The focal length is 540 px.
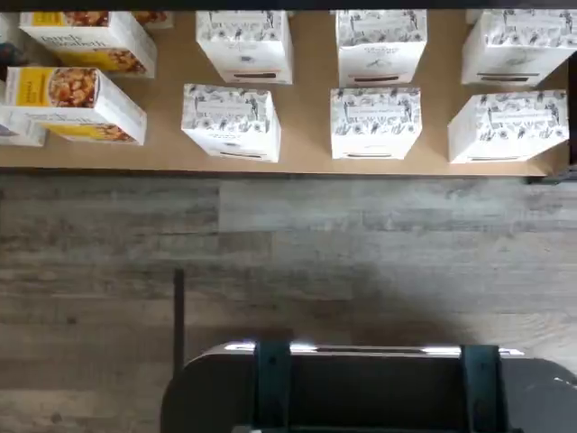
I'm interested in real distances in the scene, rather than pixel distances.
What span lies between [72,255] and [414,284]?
629 millimetres

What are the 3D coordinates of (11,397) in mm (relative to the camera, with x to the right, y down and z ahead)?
(-523, 313, 1003)

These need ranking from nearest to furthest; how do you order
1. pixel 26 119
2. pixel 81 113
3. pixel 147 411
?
pixel 81 113 → pixel 26 119 → pixel 147 411

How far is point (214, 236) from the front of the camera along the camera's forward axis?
100.0 centimetres

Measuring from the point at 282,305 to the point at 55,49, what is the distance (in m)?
0.558

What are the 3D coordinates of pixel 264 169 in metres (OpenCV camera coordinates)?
(-0.055, -0.099, 0.938)

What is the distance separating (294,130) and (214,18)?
0.234m

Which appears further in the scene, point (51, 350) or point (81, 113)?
point (51, 350)

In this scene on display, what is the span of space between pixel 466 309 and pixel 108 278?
2.129ft

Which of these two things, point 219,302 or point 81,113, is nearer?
point 81,113

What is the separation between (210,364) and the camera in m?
0.647

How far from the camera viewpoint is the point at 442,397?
0.509 metres

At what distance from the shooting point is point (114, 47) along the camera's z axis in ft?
2.716

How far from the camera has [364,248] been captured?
3.210ft

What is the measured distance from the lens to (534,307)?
949 millimetres

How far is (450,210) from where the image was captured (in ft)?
3.195

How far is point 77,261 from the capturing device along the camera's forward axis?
101.4cm

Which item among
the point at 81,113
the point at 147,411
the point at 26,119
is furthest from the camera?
the point at 147,411

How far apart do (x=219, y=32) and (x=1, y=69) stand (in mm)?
352

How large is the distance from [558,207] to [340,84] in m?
0.440

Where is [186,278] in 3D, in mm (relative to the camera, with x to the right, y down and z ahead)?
(-202, 95, 998)

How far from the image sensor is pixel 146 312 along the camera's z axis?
0.997 meters

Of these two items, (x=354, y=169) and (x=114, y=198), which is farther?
(x=114, y=198)
